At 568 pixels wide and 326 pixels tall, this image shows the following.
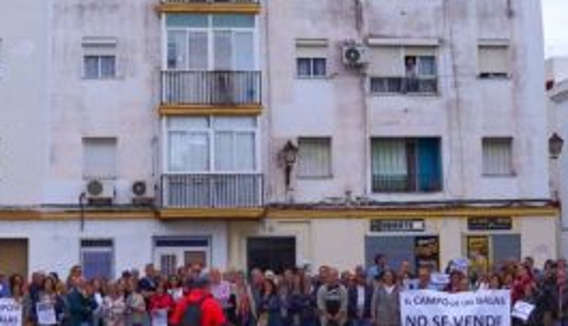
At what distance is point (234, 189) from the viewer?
97.8 feet

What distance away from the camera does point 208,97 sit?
30329 millimetres

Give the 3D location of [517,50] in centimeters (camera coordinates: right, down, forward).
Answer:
(748, -362, 3289)

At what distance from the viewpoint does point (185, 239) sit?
99.1 feet

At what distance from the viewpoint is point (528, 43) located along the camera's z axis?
33.0 metres

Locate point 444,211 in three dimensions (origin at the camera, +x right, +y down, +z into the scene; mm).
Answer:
(4931, 1501, 31215)

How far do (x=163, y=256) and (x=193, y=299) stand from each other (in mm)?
17439

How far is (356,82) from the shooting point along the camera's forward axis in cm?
3172

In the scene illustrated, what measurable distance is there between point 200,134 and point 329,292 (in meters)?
11.5

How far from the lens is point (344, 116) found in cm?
3150

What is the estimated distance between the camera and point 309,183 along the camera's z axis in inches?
1224

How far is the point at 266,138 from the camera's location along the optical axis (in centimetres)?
3096

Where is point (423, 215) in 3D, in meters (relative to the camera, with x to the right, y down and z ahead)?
(4.27, 1.63, 31.12)

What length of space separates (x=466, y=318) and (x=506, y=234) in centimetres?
1246

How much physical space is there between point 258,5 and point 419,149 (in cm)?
684

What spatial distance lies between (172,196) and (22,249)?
4.94 metres

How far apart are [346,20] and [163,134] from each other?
6944 millimetres

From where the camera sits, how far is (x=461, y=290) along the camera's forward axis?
66.1 ft
